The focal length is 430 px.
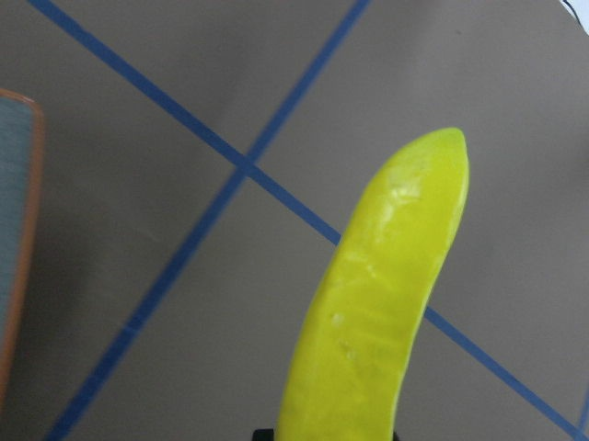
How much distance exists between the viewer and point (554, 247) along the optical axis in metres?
0.433

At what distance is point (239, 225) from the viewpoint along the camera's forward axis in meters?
0.311

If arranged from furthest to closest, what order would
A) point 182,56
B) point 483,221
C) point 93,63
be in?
1. point 483,221
2. point 182,56
3. point 93,63

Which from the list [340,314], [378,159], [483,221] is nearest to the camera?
[340,314]

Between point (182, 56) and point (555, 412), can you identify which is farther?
point (555, 412)

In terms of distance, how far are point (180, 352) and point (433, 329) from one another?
21.1 centimetres

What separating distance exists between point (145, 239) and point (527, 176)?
368mm

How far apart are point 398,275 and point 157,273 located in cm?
19.3

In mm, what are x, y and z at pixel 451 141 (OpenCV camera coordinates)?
(60, -31, 162)

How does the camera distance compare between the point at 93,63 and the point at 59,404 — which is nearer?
the point at 59,404

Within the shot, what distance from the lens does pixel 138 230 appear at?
0.284 m

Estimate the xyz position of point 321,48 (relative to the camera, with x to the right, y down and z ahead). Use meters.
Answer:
(0.023, -0.144, 0.354)

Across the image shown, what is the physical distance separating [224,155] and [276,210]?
5.6 centimetres

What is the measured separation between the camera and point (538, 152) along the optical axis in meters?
0.439

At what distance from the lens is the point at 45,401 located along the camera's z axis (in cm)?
25.3

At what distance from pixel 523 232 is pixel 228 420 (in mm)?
322

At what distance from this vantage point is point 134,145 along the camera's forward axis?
289mm

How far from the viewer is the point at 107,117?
285mm

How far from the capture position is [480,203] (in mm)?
401

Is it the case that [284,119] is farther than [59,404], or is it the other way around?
[284,119]

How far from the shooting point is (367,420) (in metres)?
0.135

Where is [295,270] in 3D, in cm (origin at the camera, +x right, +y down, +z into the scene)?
(0.1, 3.7, 32.4)

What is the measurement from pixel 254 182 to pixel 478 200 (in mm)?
218
